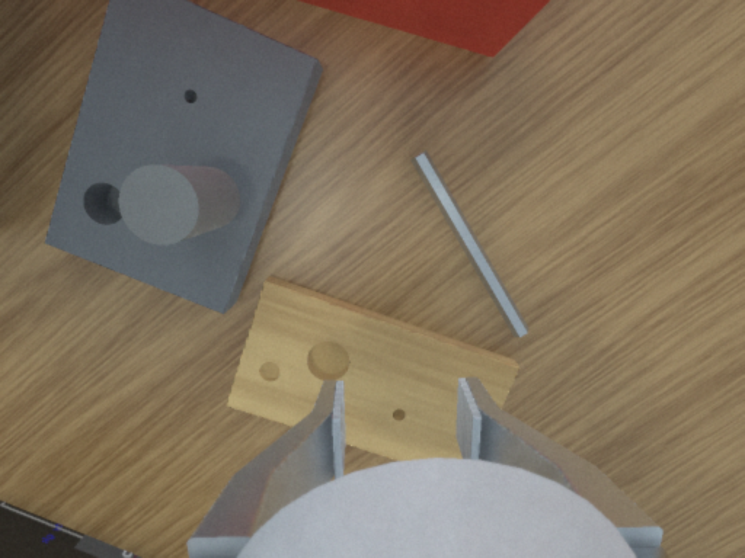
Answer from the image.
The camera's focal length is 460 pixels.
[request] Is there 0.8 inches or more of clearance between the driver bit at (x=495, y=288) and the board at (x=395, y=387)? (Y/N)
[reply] N
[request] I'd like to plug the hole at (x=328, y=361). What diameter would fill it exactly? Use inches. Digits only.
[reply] 0.7
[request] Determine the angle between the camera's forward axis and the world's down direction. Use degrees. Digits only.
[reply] 13
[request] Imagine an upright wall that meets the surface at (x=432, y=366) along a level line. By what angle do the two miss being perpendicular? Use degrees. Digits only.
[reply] 0
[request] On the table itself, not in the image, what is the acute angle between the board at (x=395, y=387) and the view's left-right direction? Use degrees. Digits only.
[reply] 19
